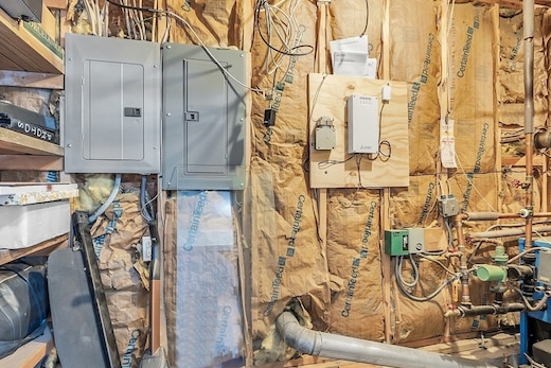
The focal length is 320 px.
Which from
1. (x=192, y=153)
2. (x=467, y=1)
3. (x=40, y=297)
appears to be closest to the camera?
(x=40, y=297)

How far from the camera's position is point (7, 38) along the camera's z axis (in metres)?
1.16

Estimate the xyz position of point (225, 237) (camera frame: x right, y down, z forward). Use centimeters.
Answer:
(-28, 30, 180)

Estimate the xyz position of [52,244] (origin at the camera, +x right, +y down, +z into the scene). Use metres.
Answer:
(-0.92, 0.25, 1.36)

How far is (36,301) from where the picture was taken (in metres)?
1.25

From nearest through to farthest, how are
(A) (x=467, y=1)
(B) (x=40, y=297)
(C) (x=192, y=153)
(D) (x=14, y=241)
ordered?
1. (D) (x=14, y=241)
2. (B) (x=40, y=297)
3. (C) (x=192, y=153)
4. (A) (x=467, y=1)

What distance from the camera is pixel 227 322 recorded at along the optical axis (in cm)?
176

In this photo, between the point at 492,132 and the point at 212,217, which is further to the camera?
the point at 492,132

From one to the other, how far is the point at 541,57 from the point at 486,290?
180cm

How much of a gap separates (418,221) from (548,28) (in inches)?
73.1

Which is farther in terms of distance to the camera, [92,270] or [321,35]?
[321,35]

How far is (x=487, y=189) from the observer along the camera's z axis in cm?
222

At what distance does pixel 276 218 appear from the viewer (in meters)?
1.86

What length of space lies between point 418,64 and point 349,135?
2.39 ft

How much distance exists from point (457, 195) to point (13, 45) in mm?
2474

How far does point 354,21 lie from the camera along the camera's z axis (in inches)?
79.3

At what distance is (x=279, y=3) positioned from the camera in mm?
1907

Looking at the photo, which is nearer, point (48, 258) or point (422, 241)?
point (48, 258)

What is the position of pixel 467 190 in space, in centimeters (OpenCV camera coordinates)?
(134, 5, 218)

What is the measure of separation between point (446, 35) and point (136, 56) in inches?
76.8

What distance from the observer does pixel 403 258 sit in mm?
2053

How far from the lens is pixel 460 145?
85.8 inches

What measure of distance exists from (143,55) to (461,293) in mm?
2380
